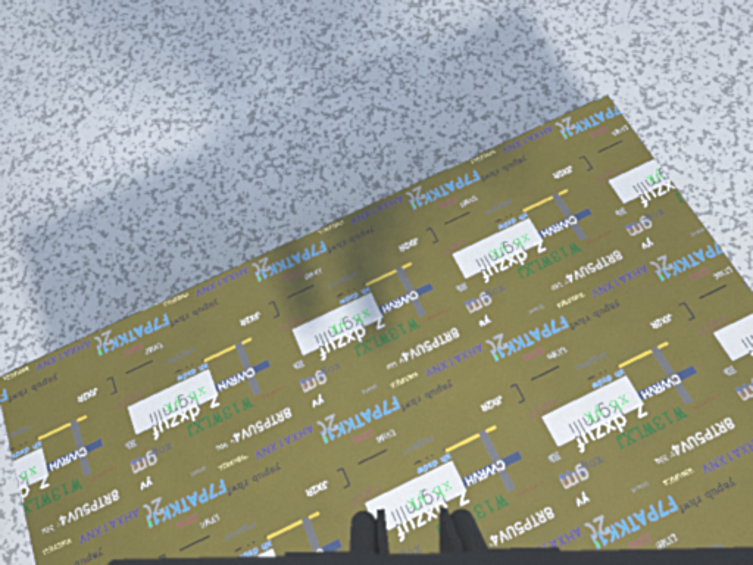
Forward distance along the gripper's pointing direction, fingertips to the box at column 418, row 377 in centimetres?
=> 4.9 cm
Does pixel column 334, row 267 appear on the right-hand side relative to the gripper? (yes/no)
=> no
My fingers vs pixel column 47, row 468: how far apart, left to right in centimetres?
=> left 10.7 cm
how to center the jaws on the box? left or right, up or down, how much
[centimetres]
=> right 0.6 cm, up 2.7 cm
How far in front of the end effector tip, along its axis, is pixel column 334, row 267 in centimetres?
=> 6.3 cm
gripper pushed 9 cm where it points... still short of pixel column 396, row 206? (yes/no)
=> no
